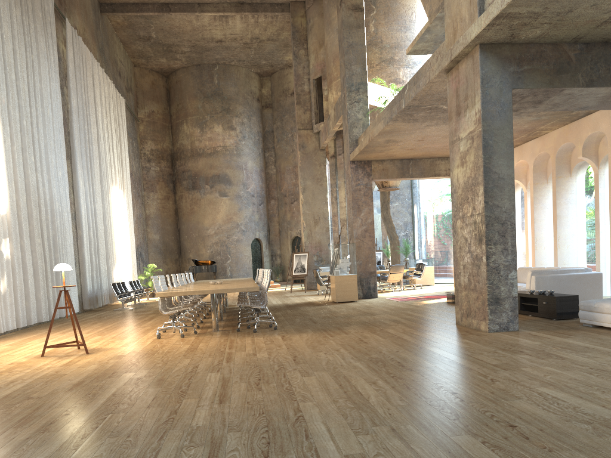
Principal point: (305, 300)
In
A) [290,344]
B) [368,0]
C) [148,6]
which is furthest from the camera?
[148,6]

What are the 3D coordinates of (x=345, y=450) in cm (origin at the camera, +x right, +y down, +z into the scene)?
(23, 87, 301)

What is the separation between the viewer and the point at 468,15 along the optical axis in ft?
23.6

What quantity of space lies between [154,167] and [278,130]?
701 cm

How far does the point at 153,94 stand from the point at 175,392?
26.3 m

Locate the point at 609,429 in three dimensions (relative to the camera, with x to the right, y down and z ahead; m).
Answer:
(1.81, 0.77, 3.12)

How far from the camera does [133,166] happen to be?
24.9 m

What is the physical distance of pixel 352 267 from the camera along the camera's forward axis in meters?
49.7

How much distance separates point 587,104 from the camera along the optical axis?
26.1 feet

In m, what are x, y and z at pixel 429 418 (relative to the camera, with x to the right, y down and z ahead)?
(0.84, 0.80, 3.52)

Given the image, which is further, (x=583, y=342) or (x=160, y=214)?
(x=160, y=214)

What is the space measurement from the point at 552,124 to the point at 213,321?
28.4 ft

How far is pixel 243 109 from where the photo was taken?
2758cm

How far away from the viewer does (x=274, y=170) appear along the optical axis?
96.8 feet

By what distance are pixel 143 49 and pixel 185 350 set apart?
22405mm

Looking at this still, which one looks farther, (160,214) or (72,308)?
(160,214)

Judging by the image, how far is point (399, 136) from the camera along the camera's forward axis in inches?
471

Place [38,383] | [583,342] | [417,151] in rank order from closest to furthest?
[38,383] → [583,342] → [417,151]

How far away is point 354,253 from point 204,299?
108ft

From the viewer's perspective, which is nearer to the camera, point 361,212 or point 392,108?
point 392,108

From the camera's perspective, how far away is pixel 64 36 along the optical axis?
15.6m

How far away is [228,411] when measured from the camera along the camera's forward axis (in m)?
3.96

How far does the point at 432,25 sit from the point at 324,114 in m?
9.30
